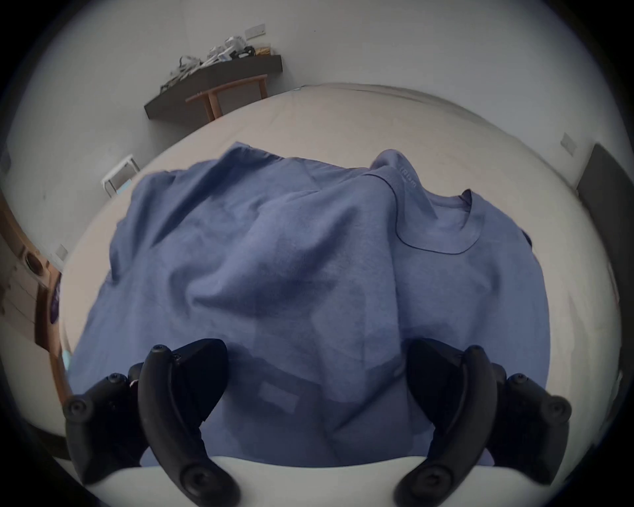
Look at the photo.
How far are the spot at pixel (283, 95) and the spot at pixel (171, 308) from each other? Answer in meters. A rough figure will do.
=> Roughly 0.85 meters in a straight line.
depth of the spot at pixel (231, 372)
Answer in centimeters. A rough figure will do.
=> It's roughly 12 centimeters from the lens.
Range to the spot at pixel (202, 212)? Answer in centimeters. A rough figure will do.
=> 20 centimeters or so.
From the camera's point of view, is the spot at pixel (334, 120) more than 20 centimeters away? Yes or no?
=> Yes
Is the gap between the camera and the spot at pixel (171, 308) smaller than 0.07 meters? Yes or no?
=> No
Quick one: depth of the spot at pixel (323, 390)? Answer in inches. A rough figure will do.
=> It's roughly 4 inches from the lens.
